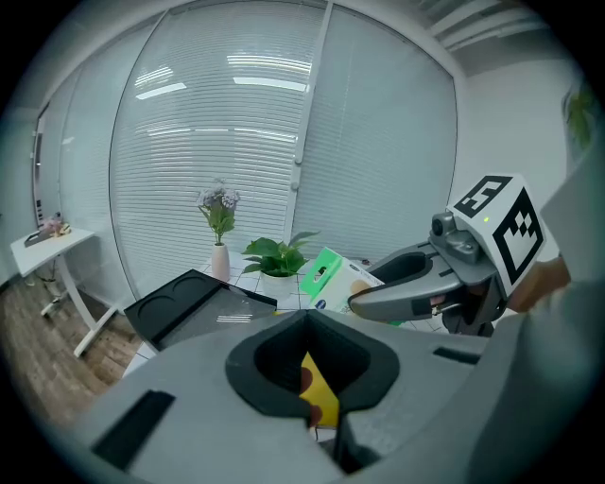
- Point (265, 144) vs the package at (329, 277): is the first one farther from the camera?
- yes
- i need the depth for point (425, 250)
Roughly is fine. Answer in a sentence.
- The z-distance from the camera to point (425, 250) is 13 cm.
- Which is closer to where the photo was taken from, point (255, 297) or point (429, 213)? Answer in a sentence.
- Of point (255, 297) and point (429, 213), the camera is closer to point (255, 297).
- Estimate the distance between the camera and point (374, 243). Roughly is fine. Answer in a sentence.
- The estimated depth of point (374, 243) from the camera is 76 cm.
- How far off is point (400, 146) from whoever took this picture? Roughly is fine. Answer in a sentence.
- The scene depth at point (400, 146) is 59 cm.
